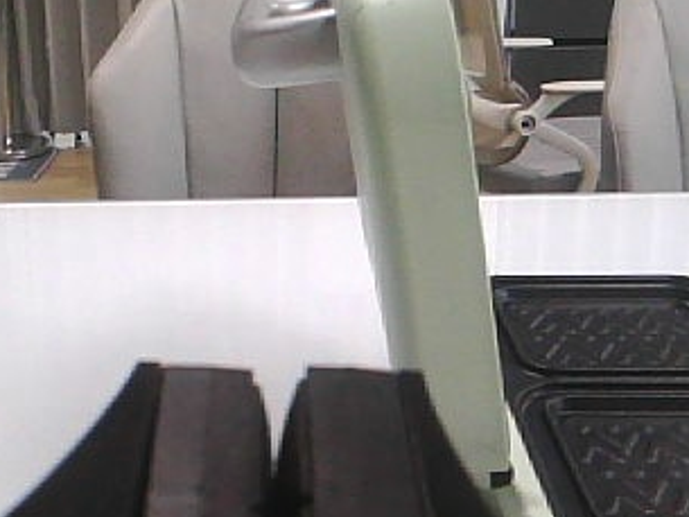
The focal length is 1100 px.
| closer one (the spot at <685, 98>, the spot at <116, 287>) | the spot at <116, 287> |
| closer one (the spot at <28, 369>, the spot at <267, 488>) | the spot at <267, 488> |
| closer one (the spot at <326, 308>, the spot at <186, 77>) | the spot at <326, 308> |
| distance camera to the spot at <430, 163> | 12.8 in |
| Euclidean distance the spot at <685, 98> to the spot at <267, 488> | 54.5 in |
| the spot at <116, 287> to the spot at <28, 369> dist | 5.2 in |
